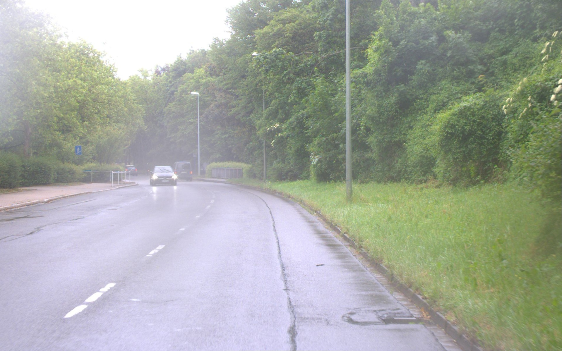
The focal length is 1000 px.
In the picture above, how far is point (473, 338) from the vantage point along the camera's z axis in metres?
8.20

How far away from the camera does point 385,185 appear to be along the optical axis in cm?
3750

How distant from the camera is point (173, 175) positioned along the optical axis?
73541 millimetres

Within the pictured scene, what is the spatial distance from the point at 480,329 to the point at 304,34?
55.7 meters

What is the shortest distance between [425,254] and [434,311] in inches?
112

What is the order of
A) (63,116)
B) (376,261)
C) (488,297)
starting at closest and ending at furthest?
(488,297) → (376,261) → (63,116)

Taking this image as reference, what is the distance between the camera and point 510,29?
41366mm

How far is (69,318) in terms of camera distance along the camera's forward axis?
32.0ft

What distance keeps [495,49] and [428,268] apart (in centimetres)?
2969

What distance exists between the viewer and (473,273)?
1096 cm

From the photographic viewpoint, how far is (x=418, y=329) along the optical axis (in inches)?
374

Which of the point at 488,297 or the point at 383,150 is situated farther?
the point at 383,150

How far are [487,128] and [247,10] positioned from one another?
1751 inches

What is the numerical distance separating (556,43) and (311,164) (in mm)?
27793

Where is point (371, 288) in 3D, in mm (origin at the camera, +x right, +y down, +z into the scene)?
(1150, 1453, 12543)

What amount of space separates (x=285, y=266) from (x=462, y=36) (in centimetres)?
2556

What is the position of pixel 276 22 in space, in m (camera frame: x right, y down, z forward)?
(-0.20, -10.31, 69.50)

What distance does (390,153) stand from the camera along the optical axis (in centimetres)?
4272

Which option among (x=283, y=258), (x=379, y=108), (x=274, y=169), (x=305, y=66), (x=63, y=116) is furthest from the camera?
(x=274, y=169)

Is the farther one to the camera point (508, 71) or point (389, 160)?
point (389, 160)

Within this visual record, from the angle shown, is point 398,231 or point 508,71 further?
point 508,71

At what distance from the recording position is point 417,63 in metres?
40.2

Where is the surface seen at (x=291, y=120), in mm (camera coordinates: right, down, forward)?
(795, -3212, 62877)
